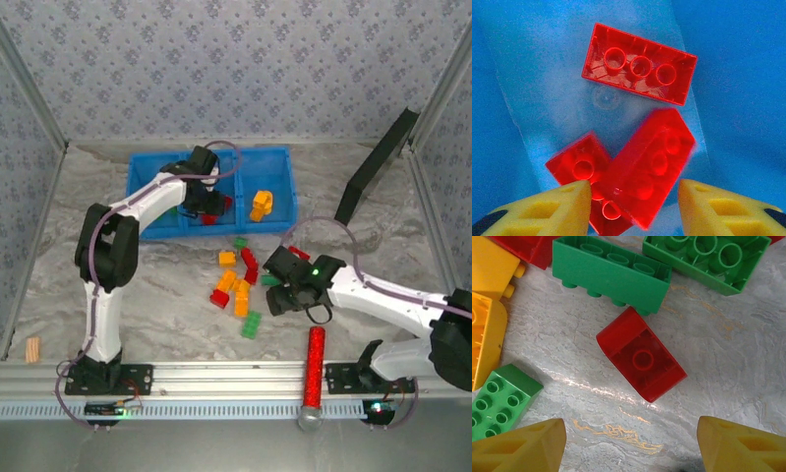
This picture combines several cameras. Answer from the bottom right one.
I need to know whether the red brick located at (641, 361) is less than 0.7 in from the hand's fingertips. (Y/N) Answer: N.
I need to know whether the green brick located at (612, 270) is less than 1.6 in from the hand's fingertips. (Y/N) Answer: N.
